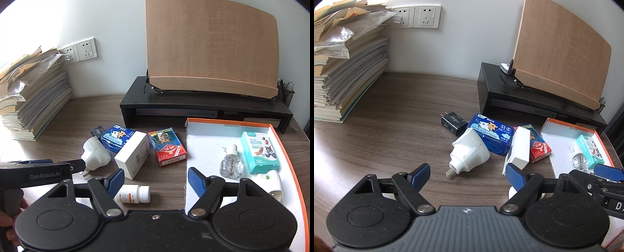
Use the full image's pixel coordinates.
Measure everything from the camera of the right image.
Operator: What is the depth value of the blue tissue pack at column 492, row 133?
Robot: 26.6cm
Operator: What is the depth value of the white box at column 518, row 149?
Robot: 21.7cm
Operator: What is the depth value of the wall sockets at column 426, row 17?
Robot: 32.6cm
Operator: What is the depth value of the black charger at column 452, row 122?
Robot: 28.6cm
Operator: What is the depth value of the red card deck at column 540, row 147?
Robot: 28.4cm
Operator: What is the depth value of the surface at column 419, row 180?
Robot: 10.8cm
